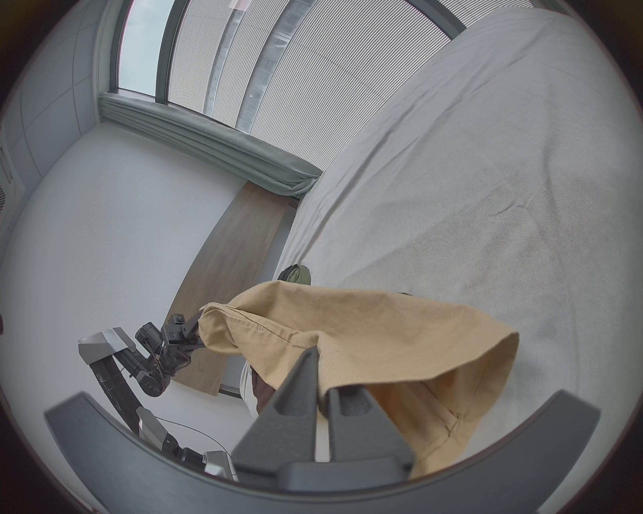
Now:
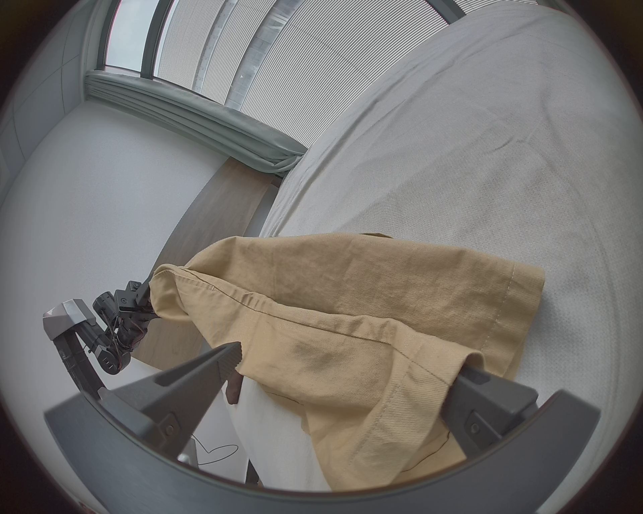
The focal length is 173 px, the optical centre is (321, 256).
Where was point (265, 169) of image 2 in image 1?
[282, 192]
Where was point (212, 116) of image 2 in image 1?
[229, 143]
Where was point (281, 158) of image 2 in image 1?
[297, 181]
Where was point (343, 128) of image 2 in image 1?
[357, 155]
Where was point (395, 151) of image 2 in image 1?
[412, 197]
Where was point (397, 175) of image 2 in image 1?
[415, 225]
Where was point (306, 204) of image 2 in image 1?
[328, 235]
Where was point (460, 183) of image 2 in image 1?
[467, 242]
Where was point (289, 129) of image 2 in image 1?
[303, 152]
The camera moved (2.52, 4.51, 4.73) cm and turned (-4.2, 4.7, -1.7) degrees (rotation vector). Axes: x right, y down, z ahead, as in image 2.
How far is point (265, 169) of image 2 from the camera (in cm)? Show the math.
Match in image 1: (282, 192)
Lens distortion: too large to triangulate
Estimated depth ≈ 116.4 cm
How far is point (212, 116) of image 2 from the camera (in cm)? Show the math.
Match in image 1: (229, 143)
Lens distortion: too large to triangulate
Estimated depth ≈ 85.6 cm
